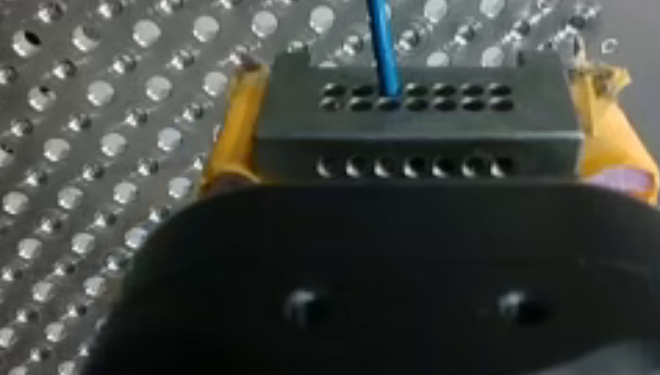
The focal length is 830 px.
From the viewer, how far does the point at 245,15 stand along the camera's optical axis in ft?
0.942

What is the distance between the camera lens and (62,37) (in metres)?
0.289

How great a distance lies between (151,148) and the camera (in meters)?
0.309

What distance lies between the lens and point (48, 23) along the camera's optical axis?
0.941 ft

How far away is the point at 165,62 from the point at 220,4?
29mm

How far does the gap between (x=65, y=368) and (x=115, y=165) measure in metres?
0.099

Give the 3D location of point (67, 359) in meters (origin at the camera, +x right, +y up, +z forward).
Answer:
(-0.107, -0.071, 0.352)

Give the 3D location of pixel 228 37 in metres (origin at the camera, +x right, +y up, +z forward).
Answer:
(-0.035, 0.052, 0.291)

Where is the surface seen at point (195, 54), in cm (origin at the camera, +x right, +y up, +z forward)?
(-4.7, 4.6, 29.3)

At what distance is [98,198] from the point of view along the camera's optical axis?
1.042ft

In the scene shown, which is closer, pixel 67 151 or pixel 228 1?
pixel 228 1

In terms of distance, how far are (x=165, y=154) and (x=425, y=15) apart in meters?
0.107

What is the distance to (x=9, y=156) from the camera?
0.311m

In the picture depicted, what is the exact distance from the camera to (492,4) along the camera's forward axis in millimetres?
288

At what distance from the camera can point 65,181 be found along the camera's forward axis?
31.4cm

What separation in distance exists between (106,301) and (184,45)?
113 millimetres

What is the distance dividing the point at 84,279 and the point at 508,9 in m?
0.192

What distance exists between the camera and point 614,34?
29.4cm

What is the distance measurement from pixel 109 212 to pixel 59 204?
18 mm
